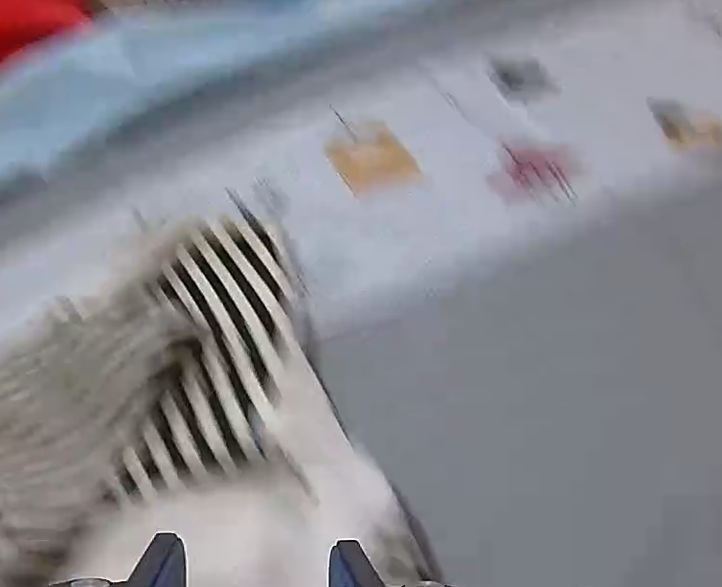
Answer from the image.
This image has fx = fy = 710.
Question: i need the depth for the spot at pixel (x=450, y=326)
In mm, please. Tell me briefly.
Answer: From where the picture was taken, the spot at pixel (x=450, y=326) is about 419 millimeters away.

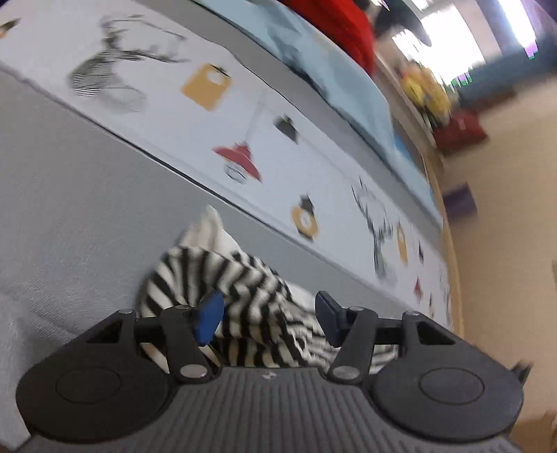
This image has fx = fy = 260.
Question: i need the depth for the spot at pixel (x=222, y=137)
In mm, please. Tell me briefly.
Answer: From where the picture was taken, the spot at pixel (x=222, y=137) is about 353 millimeters away.

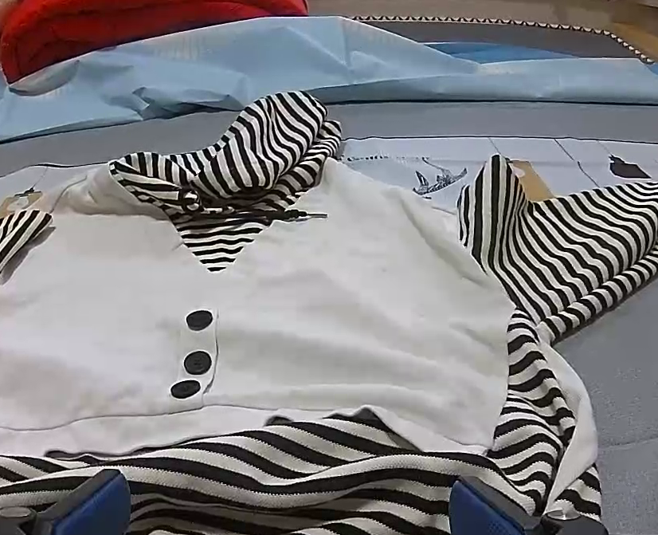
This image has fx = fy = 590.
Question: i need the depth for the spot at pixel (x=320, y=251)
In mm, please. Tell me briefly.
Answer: From where the picture was taken, the spot at pixel (x=320, y=251) is about 560 millimeters away.

